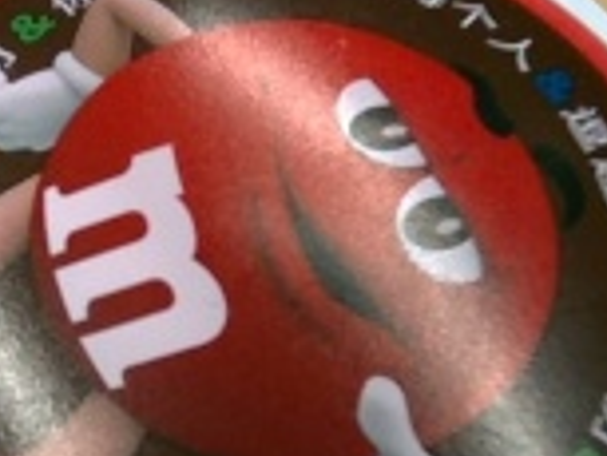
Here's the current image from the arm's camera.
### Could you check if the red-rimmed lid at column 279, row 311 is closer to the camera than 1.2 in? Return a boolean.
false

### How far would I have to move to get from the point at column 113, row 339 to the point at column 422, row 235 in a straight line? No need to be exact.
1 in

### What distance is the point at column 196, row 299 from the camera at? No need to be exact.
3 in

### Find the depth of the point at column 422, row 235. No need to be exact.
3 in

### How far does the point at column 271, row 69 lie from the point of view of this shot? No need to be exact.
3 in

